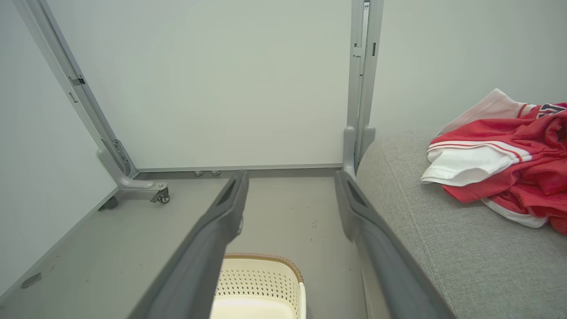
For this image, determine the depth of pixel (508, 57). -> Somewhere near 0.602 m.
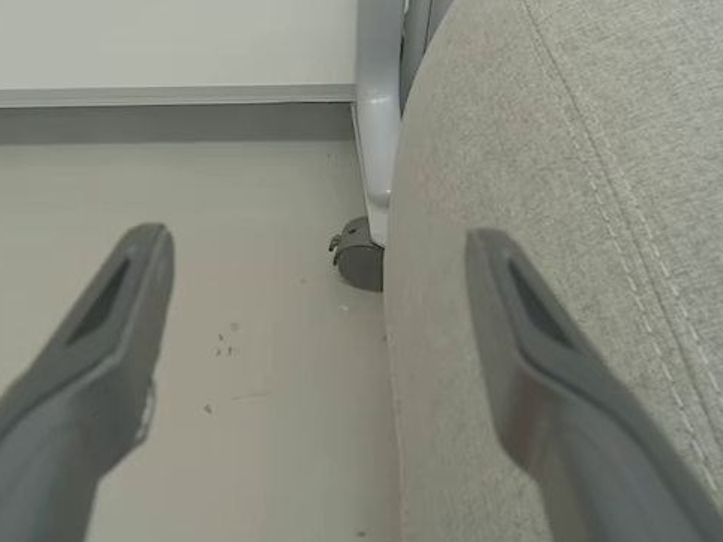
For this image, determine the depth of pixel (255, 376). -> Somewhere near 0.556 m.
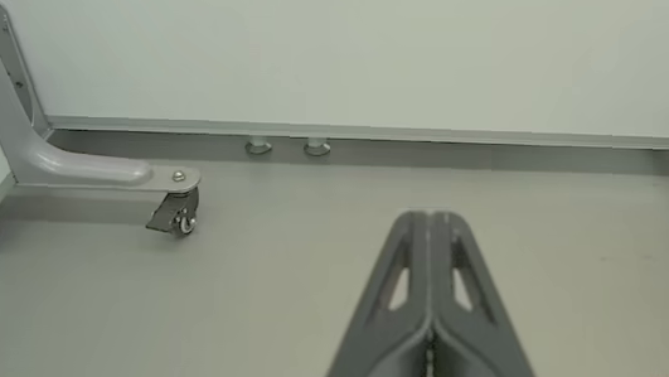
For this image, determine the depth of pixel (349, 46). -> Somewhere near 0.781 m.
